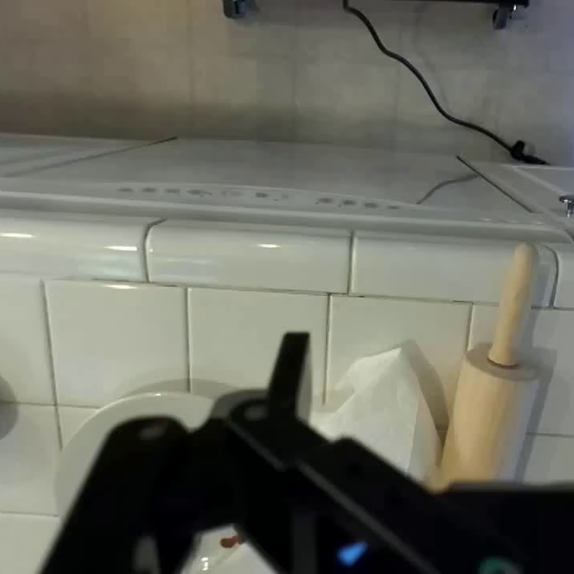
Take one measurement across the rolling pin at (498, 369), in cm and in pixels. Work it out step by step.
Physical size ≈ 5.5 cm
Edge pixels: (463, 361), (537, 378)
Size in the image = √((537 − 463)² + (378 − 361)²) = 76 px
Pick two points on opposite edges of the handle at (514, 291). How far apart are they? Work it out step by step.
Physical size ≈ 9.2 cm
Edge pixels: (501, 366), (524, 243)
Size in the image = √((524 − 501)² + (366 − 243)²) = 125 px
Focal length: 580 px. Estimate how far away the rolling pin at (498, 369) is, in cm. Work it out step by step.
Distance from the camera = focal length × physical size ÷ size in the image = 580 × 5.5 ÷ 76 = 42.0 cm
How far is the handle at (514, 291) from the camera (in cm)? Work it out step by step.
Distance from the camera = focal length × physical size ÷ size in the image = 580 × 9.2 ÷ 125 = 42.7 cm
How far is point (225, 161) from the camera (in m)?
0.937
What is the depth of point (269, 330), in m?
0.465
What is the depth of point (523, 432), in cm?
45.3
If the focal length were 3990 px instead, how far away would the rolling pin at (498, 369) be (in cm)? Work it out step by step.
Distance from the camera = focal length × physical size ÷ size in the image = 3990 × 5.5 ÷ 76 = 288.8 cm
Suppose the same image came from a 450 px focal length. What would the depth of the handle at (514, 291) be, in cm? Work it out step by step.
Distance from the camera = focal length × physical size ÷ size in the image = 450 × 9.2 ÷ 125 = 33.1 cm
